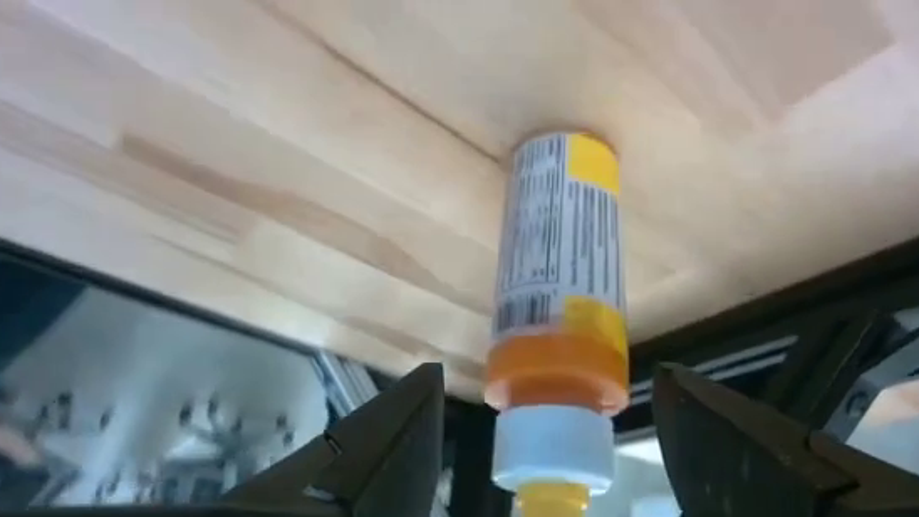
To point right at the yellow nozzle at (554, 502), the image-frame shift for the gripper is down.
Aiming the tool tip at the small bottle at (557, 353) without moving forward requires 0.0 centimeters left and 0.2 centimeters up.
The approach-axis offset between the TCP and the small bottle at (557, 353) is 1.4 centimeters.
